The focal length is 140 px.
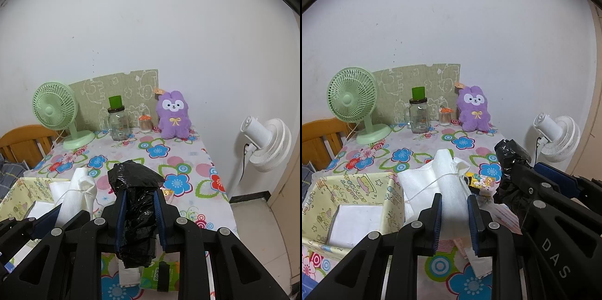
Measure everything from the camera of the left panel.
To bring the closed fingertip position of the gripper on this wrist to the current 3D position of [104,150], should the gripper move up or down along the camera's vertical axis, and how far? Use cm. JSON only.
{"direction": "up", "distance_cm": 4.4}

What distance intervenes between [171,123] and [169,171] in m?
0.226

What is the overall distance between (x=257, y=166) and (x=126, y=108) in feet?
2.318

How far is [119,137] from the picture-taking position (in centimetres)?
59.2

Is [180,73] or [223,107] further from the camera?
[223,107]

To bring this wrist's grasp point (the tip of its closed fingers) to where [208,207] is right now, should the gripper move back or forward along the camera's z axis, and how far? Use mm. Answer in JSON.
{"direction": "forward", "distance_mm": 162}

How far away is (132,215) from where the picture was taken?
0.371 ft

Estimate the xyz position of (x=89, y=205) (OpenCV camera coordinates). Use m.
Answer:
(-0.067, 0.061, 0.139)

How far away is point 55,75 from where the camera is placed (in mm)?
563

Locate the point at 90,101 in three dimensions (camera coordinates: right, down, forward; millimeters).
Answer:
(-303, -255, 653)

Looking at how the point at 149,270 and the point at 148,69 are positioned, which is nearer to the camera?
the point at 149,270

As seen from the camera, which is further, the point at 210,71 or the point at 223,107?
the point at 223,107

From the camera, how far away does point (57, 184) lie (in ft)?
0.491

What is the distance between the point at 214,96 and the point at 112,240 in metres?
0.721

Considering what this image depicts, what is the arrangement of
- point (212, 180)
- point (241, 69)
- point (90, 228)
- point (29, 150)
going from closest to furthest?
point (90, 228) → point (212, 180) → point (241, 69) → point (29, 150)

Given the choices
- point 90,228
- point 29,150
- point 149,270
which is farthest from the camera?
point 29,150

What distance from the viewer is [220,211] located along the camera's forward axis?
273 millimetres

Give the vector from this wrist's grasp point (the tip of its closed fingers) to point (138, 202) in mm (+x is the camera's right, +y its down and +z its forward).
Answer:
(-2, 2, -8)

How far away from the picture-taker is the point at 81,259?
0.043m

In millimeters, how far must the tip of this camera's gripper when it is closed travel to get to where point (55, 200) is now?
117

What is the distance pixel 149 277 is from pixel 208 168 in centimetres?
33.7

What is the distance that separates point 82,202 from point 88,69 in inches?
26.22

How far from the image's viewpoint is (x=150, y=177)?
13.4cm

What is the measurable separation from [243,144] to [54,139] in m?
1.181

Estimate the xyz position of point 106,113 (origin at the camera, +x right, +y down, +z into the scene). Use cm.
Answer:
(-22.1, -18.9, 69.0)

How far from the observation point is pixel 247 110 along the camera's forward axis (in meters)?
0.634

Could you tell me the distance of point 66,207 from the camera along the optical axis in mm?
119
